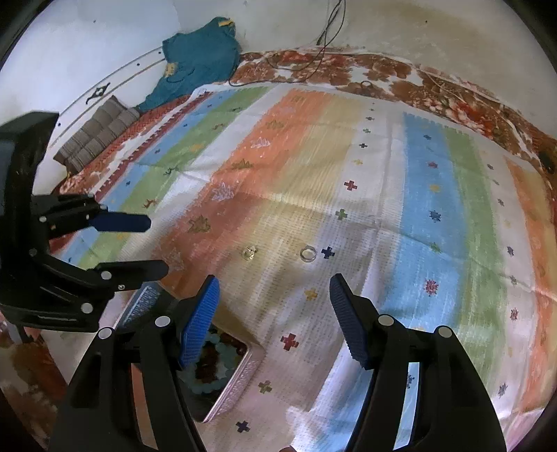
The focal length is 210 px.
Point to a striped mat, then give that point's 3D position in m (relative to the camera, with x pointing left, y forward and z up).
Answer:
[428, 194], at (-0.241, 0.280, 0.054)

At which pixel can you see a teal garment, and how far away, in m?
(198, 59), 0.665 m

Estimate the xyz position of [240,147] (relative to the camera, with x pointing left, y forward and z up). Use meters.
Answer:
(0.074, 0.398, 0.159)

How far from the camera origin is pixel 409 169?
311 millimetres

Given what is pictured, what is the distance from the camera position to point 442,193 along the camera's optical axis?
27.7cm

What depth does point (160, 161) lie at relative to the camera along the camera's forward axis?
1.396 ft

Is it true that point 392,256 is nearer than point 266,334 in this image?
No

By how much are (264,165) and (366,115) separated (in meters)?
0.281

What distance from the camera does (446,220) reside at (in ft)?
0.819

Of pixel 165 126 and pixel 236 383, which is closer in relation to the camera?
pixel 236 383

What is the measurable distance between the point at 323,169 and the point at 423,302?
0.807 feet

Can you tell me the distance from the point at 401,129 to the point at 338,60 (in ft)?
1.546

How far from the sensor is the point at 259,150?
1.262 ft

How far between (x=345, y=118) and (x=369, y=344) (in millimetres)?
466

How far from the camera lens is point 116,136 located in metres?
0.583

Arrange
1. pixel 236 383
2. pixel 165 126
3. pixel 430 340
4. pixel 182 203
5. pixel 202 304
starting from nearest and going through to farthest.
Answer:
1. pixel 430 340
2. pixel 202 304
3. pixel 236 383
4. pixel 182 203
5. pixel 165 126

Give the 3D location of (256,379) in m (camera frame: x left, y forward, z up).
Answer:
(0.023, 0.184, -0.160)

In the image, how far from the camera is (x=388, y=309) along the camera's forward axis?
0.673ft

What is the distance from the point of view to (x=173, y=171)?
1.270 ft
